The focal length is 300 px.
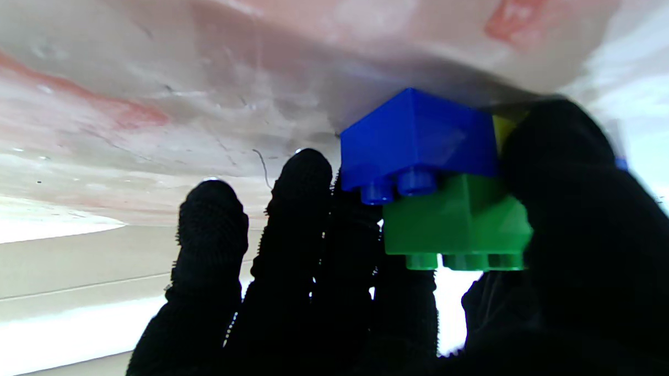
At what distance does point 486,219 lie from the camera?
0.244ft

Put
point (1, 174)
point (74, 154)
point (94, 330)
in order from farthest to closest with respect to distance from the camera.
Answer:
point (94, 330)
point (1, 174)
point (74, 154)

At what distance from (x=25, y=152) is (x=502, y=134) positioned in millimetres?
168

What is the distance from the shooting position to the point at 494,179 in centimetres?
7.7

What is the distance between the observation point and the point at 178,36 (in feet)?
0.18

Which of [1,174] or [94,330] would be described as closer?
[1,174]

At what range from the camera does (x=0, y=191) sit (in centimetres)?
17.7

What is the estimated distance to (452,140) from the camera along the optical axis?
7.2 cm

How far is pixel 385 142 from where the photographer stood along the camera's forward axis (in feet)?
0.24

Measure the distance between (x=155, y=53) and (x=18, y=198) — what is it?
229 millimetres

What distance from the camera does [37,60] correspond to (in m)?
0.06

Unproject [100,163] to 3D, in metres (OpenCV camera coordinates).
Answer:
(-0.102, -0.011, 0.127)

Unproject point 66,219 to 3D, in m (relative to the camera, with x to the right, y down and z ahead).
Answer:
(-0.265, 0.032, 0.287)

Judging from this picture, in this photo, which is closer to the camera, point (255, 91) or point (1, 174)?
point (255, 91)

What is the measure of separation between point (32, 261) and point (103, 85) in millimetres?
387

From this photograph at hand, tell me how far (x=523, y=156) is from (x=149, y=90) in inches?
3.59

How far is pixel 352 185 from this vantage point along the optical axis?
85mm

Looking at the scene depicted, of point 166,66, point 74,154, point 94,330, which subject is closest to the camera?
point 166,66

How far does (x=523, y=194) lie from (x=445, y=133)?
0.02m

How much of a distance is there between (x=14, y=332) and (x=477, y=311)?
442 millimetres

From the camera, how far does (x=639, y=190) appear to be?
0.190ft

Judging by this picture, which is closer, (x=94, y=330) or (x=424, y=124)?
(x=424, y=124)

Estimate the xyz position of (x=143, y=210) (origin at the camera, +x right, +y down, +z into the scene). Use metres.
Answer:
(-0.167, 0.020, 0.257)
